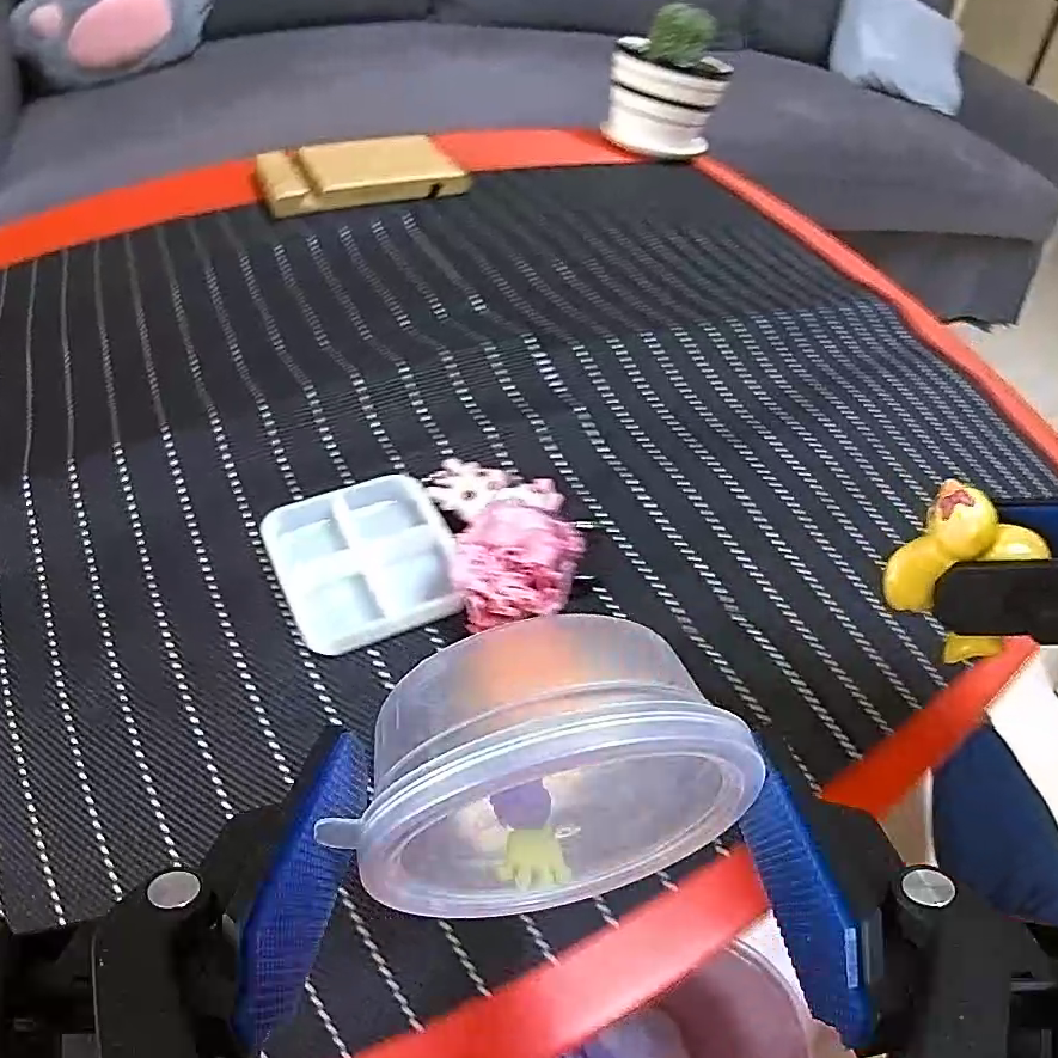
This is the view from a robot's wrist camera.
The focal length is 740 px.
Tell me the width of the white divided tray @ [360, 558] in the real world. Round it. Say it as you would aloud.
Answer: six centimetres
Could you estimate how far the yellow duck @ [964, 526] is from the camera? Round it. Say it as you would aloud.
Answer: fourteen centimetres
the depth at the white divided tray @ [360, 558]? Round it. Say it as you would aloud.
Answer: twenty-three centimetres
